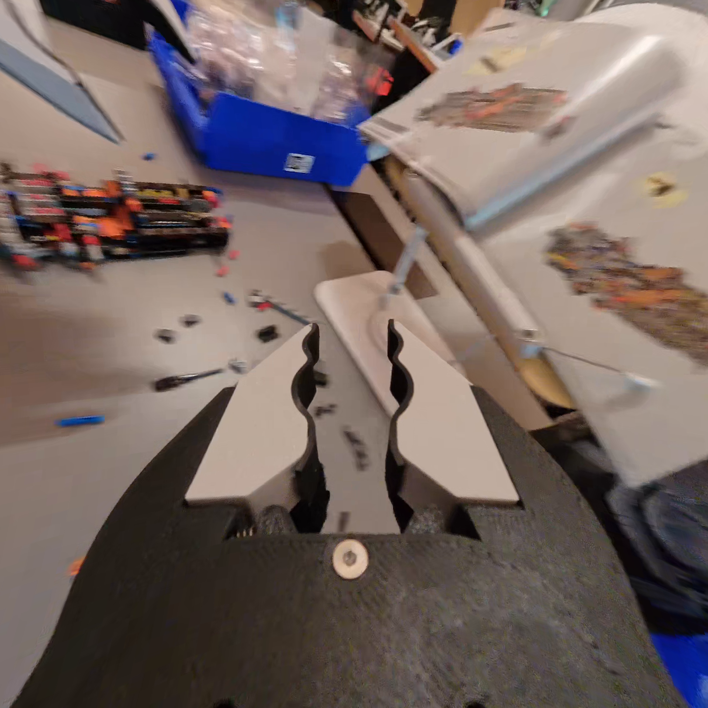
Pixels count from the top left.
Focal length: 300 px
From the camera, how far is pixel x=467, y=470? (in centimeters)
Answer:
Approx. 6.8 cm.
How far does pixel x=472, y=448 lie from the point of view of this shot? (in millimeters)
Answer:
Approx. 73 mm.
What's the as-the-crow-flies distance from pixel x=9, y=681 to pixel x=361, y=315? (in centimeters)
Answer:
Approx. 39.5 cm.
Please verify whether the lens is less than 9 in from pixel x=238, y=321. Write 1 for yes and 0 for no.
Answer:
0
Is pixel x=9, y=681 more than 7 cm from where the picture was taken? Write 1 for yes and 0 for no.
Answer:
1
